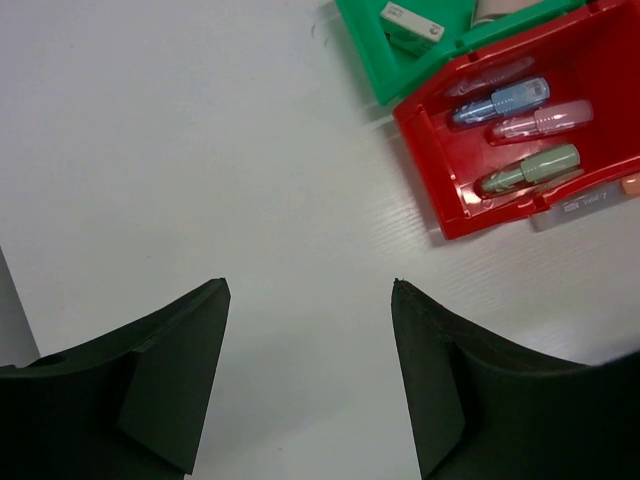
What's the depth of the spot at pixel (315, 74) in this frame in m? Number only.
0.361
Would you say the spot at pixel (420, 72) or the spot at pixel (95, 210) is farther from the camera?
spot at pixel (95, 210)
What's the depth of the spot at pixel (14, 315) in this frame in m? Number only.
0.353
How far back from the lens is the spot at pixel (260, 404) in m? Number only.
0.339
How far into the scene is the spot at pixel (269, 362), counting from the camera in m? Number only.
0.342
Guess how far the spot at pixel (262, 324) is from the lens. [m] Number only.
0.345
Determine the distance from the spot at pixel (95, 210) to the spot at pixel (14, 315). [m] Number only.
0.120
